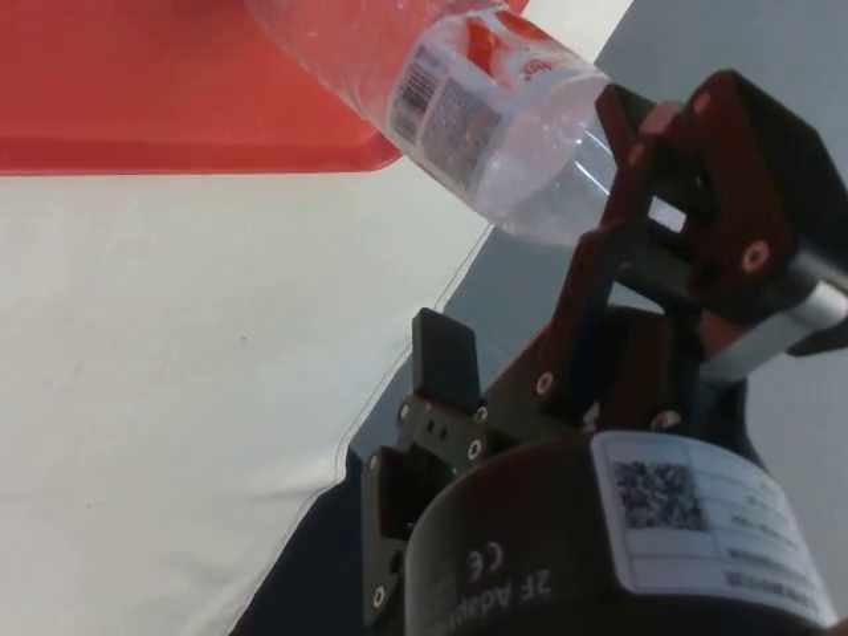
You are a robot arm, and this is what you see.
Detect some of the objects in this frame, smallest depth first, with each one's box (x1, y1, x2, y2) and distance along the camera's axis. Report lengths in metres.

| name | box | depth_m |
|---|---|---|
| clear plastic bottle | [246, 0, 615, 244] | 0.275 |
| red plastic tray | [0, 0, 398, 175] | 0.331 |

